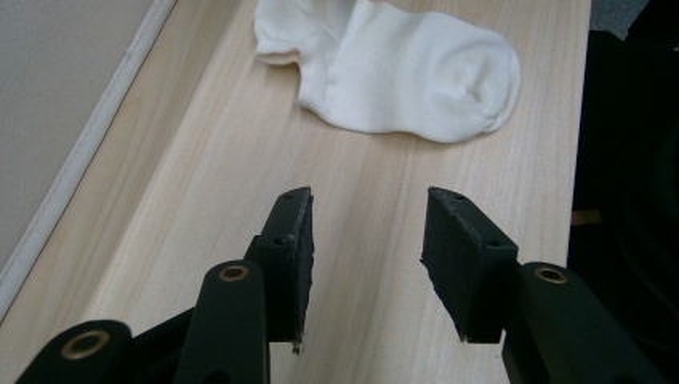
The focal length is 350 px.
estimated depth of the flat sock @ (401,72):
19.4 centimetres
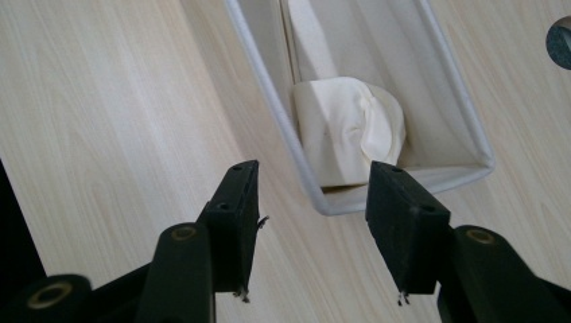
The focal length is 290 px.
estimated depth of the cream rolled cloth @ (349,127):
20.7 centimetres
